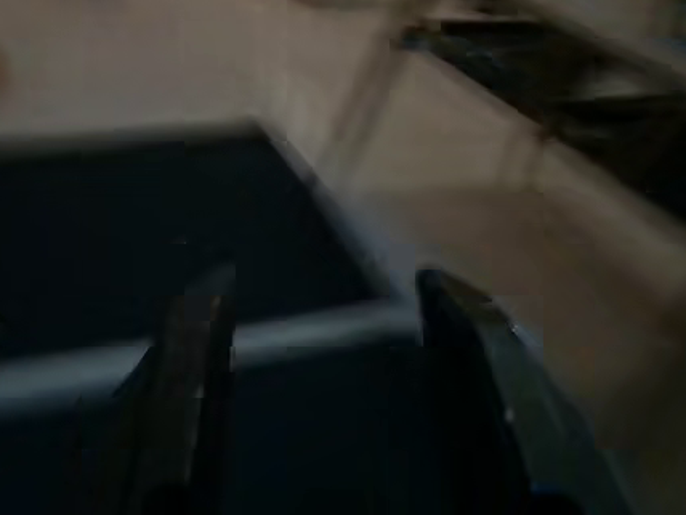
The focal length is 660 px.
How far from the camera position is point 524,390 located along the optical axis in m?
0.079

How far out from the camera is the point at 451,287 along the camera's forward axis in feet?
0.323

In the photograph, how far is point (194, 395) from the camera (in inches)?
3.01

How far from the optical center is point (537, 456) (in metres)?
0.072

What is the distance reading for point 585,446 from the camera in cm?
7.4

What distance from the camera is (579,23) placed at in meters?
0.902

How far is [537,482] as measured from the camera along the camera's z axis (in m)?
0.070
